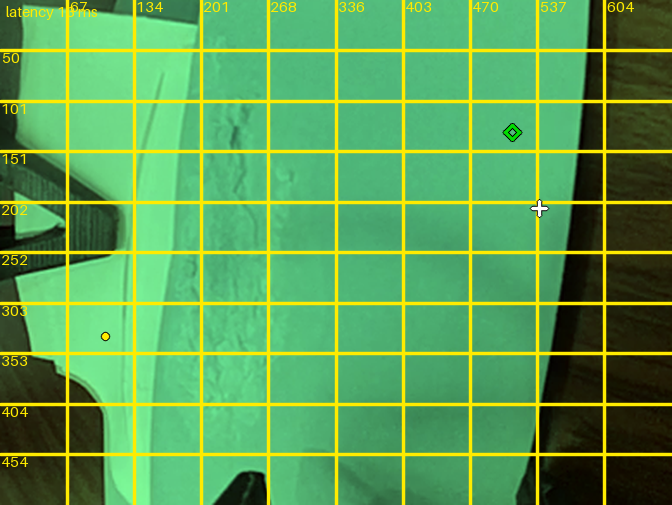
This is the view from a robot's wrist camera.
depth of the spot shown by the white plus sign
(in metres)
0.094 m
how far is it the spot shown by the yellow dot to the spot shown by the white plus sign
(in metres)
0.134 m
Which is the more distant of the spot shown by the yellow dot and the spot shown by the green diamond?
the spot shown by the yellow dot
